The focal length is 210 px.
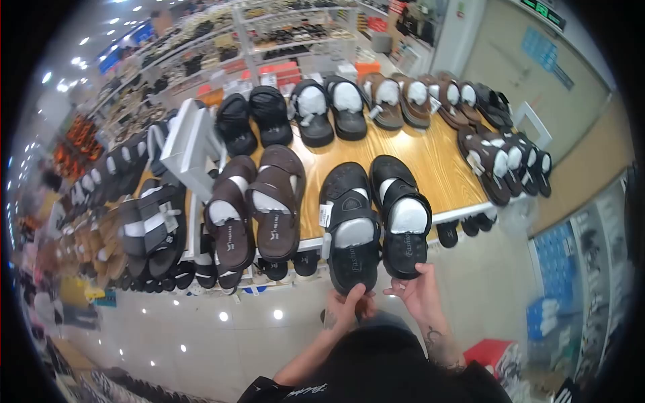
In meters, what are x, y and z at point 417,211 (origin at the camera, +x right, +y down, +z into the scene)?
(0.164, -0.004, 0.334)

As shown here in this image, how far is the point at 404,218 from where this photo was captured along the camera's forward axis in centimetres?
34.3

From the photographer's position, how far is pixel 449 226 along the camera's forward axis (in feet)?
2.524

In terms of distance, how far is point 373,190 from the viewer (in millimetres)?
429

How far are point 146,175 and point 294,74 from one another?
191.6 centimetres

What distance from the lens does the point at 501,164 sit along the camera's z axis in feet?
1.266

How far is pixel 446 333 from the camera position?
304 mm

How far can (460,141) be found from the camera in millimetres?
477

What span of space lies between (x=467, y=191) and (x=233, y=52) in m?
2.182

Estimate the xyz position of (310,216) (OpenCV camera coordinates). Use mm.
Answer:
(-28, 5, 441)

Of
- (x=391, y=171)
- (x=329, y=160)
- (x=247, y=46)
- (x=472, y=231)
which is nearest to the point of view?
(x=391, y=171)

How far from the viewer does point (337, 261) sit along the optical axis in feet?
1.235

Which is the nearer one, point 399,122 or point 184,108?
point 184,108

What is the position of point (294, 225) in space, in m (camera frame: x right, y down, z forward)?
(-0.055, 0.023, 0.391)

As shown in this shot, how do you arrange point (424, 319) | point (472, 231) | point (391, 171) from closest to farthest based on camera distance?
point (424, 319), point (391, 171), point (472, 231)

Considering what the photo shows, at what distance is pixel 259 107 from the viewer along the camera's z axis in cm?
51.8

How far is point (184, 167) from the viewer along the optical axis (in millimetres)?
339

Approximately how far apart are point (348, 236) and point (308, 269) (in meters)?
0.454

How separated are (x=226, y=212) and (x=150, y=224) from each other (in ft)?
0.629

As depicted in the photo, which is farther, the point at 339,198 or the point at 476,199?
the point at 476,199

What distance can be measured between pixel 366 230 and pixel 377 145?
26.7 cm

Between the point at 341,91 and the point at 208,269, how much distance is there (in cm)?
74.0

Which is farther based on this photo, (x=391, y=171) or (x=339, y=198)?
(x=391, y=171)
